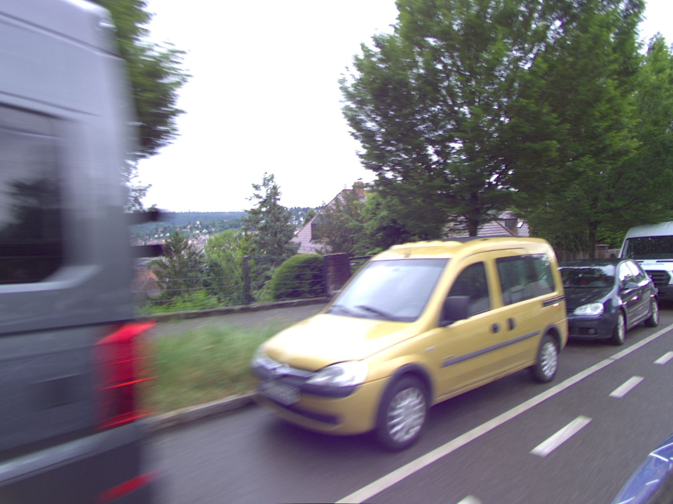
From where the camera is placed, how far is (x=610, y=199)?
43.8 ft

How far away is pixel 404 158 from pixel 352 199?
44.3 feet

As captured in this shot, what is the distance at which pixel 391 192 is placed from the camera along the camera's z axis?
393 inches

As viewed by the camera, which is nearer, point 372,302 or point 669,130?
point 372,302

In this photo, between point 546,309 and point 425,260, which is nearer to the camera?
point 425,260

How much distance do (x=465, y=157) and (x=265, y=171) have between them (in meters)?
23.6

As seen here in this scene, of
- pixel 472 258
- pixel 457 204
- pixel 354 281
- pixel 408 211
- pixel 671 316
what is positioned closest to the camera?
pixel 472 258

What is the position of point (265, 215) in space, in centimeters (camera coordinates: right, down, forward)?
(-495, -242, 2883)

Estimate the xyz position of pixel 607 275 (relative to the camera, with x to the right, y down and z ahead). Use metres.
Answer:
(5.59, 0.47, 8.75)

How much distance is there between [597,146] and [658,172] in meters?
7.36

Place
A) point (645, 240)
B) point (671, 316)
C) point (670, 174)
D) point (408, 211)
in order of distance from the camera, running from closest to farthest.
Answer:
1. point (408, 211)
2. point (671, 316)
3. point (670, 174)
4. point (645, 240)

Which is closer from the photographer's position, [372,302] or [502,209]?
[372,302]

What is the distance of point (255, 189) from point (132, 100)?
1095 inches

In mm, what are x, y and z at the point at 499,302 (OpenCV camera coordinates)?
(2065, 612, 5372)

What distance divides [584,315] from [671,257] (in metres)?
6.82

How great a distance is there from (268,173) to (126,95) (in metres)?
28.2

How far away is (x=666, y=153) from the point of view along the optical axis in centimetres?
1331

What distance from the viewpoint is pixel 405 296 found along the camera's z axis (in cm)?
565

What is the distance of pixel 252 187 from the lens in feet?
95.2

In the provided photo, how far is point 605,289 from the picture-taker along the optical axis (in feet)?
24.5

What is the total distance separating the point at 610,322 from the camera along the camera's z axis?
6986 mm

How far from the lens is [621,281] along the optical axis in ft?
25.4

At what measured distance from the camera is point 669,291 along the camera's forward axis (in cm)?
1130
